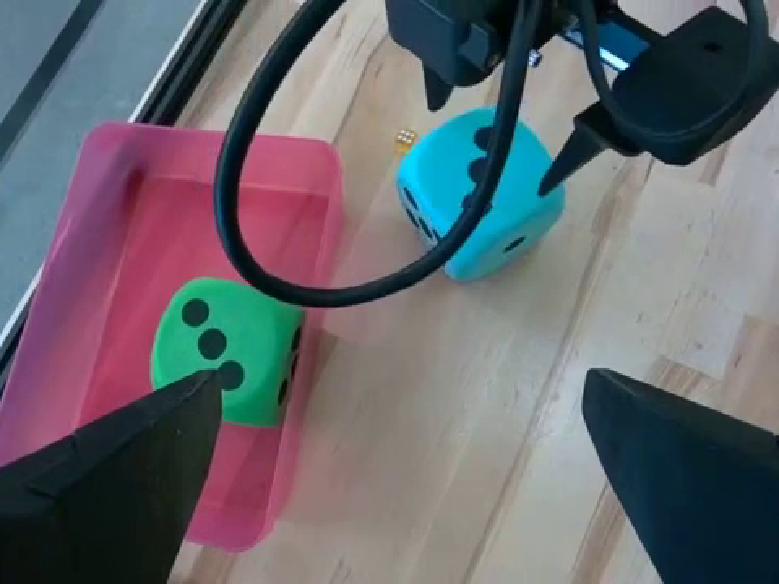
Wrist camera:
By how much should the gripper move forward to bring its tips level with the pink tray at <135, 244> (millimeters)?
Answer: Along where the gripper points, the separation between its tips and the pink tray at <135, 244> is 308 millimeters.
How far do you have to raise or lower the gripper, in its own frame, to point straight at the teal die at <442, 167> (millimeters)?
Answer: The up/down offset of the teal die at <442, 167> from the tool axis, in the gripper frame, is 21 millimeters up.
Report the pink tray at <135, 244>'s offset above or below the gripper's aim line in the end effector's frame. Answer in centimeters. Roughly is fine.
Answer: The up/down move of the end effector in its own frame that lines it up with the pink tray at <135, 244> is 5 centimeters down.
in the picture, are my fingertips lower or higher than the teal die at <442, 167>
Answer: In the picture, the fingertips appear lower than the teal die at <442, 167>.
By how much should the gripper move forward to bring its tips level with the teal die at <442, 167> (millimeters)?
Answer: Along where the gripper points, the separation between its tips and the teal die at <442, 167> is 224 millimeters.
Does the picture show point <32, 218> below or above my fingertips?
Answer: In the picture, point <32, 218> is above the fingertips.
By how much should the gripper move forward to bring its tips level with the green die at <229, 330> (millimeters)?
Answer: Along where the gripper points, the separation between its tips and the green die at <229, 330> is 181 millimeters.
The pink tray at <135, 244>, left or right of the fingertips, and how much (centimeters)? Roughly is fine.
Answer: The TCP must translate sideways to align with the pink tray at <135, 244>, by 19 centimeters to the left.
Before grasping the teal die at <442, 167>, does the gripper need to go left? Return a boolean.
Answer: False
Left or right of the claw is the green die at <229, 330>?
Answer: The green die at <229, 330> lies to the gripper's left.
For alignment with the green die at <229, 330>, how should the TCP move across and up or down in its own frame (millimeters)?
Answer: Aligning the claw with the green die at <229, 330> in the end effector's frame takes 85 millimeters to the left and 66 millimeters down.
